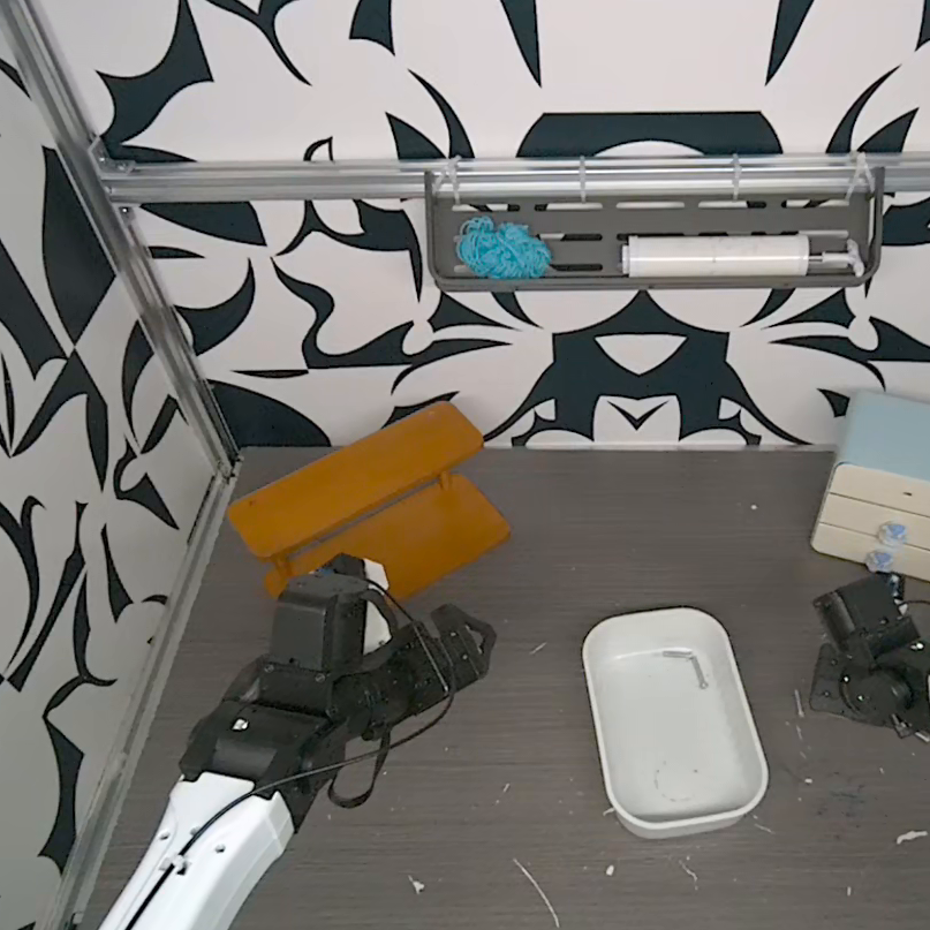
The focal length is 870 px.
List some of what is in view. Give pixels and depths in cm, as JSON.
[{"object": "cream blue drawer box", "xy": [910, 475], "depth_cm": 98.9}, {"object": "teal scrunchy sponge", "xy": [493, 249], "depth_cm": 92.3}, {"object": "white roll on rack", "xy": [643, 256], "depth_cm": 92.3}]
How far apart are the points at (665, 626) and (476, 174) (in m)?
0.53
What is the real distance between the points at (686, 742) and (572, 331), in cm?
52.9
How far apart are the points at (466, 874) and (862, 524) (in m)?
0.59
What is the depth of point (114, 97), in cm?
89.0
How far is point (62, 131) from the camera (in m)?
0.88
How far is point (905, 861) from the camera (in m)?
0.87
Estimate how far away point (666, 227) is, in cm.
95.7
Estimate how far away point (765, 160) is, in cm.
94.4
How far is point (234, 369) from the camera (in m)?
1.15
